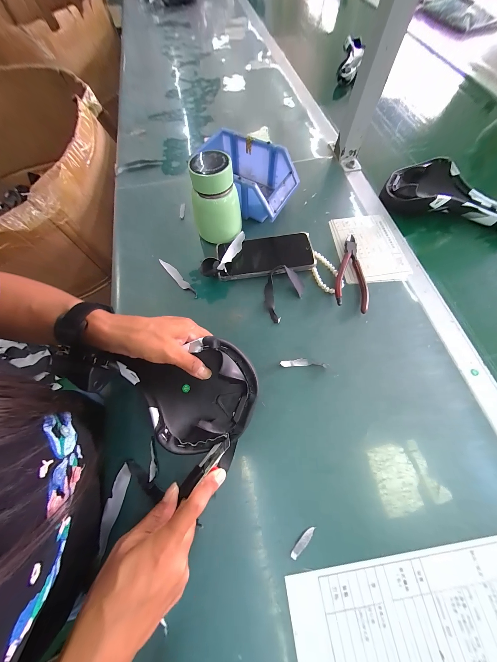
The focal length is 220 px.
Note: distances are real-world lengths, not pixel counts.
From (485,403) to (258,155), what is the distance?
553mm

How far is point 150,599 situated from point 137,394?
0.210 meters

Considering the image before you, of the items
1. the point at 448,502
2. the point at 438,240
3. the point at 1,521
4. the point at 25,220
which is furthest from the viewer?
the point at 438,240

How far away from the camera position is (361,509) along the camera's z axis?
0.850 feet

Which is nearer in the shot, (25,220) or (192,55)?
(25,220)

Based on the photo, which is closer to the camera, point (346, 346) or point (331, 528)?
point (331, 528)

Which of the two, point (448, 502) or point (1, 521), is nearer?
point (1, 521)

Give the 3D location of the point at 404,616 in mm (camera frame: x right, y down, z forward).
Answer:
(158, 290, 222)

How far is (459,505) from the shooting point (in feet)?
0.843

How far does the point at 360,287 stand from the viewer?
372mm

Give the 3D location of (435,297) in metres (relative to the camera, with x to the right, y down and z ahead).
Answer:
(0.307, -0.055, 0.360)

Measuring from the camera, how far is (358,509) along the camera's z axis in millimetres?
259

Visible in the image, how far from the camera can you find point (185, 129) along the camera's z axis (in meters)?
0.565

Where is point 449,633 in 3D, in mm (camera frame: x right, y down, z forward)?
(200, 302, 218)

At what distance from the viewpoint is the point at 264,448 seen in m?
0.294

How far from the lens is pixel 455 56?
35.93 inches

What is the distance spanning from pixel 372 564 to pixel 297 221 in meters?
0.517

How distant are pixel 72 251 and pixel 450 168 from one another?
0.808 meters

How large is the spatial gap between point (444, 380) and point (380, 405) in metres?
0.102

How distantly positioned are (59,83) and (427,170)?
0.978 metres

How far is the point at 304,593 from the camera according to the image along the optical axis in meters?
0.230

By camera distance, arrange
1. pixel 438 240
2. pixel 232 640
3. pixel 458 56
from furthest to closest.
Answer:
1. pixel 458 56
2. pixel 438 240
3. pixel 232 640

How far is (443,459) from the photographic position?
275 millimetres
